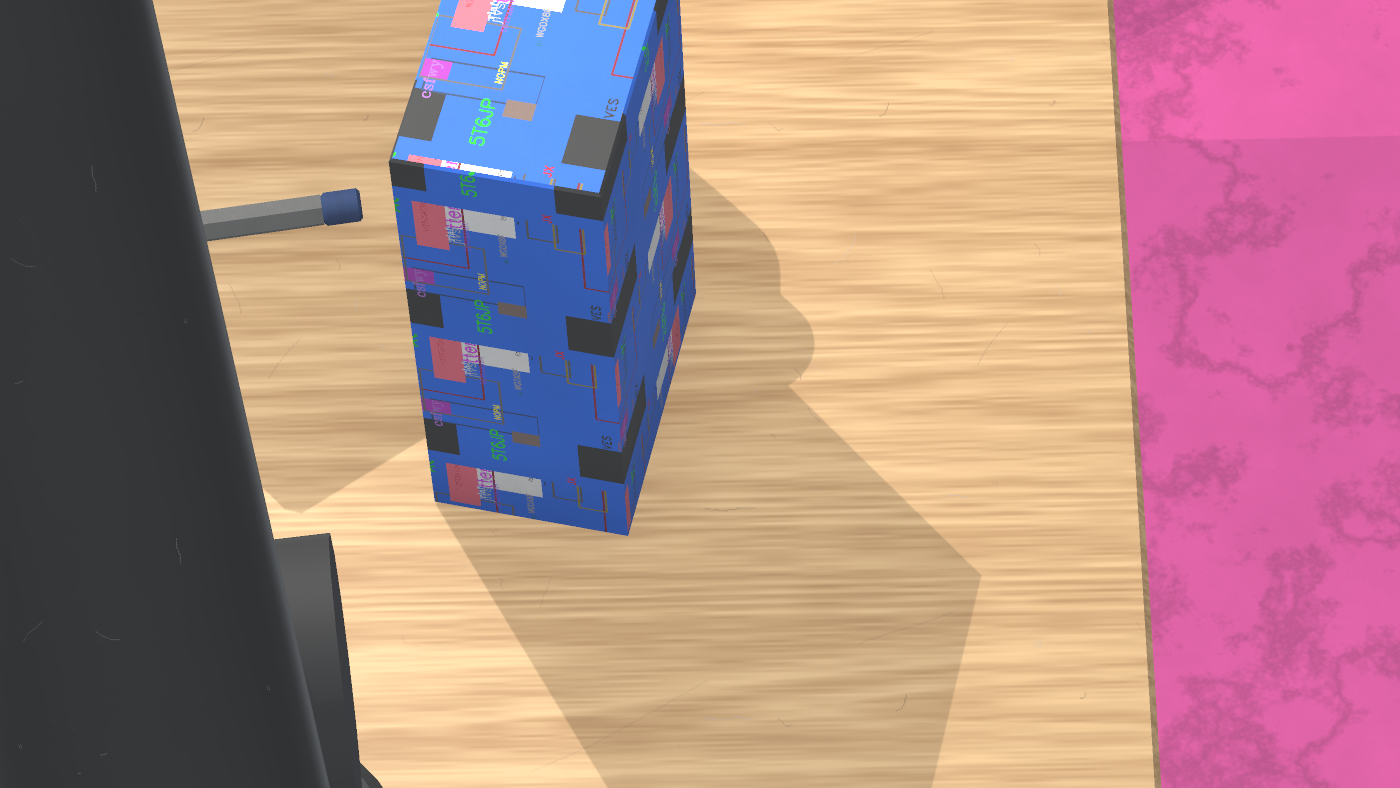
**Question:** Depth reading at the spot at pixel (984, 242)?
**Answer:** 5.1 ft

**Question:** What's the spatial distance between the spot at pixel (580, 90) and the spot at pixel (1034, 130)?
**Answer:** 0.8 ft

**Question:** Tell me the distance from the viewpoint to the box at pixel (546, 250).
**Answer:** 4.6 ft

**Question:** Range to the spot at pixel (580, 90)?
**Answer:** 4.5 ft

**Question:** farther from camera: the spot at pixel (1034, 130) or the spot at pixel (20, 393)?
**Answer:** The spot at pixel (1034, 130)

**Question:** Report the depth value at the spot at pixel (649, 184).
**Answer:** 4.7 ft

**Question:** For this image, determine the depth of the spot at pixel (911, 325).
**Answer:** 5.1 ft

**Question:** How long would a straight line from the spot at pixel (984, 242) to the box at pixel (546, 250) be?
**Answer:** 0.7 ft

